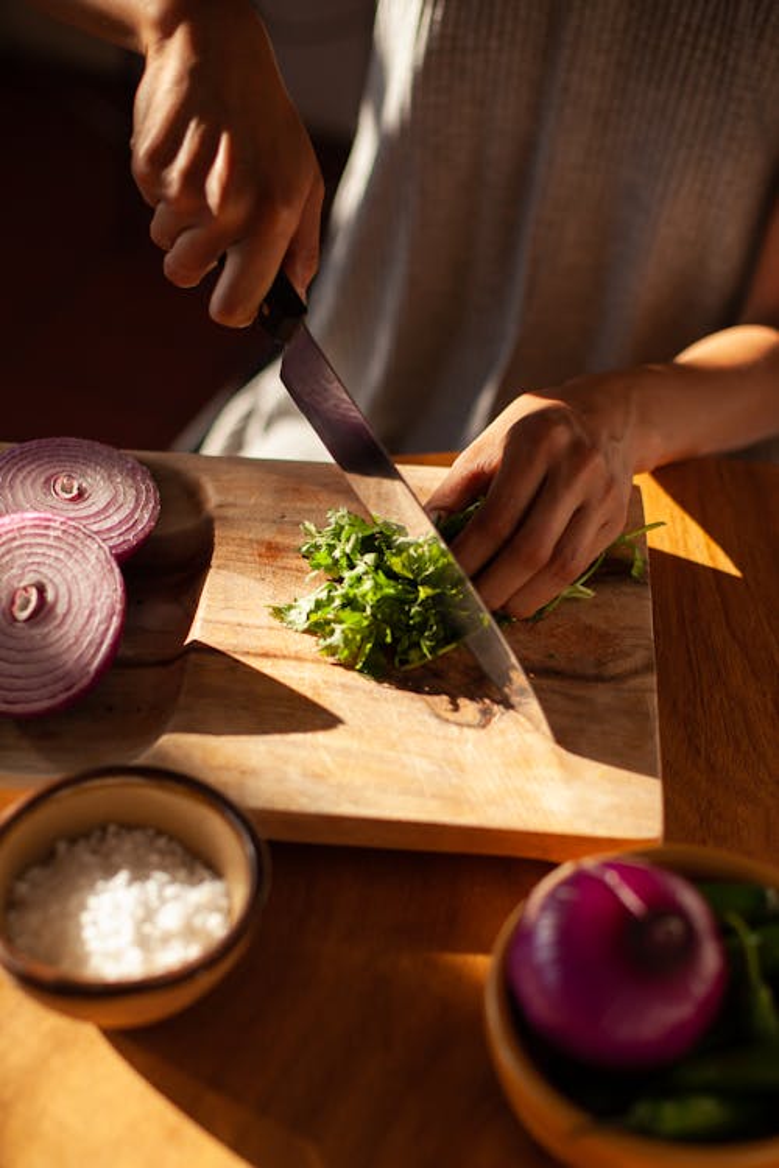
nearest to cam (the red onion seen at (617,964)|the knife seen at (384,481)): red onion
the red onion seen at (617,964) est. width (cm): 7
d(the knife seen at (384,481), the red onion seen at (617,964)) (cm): 27
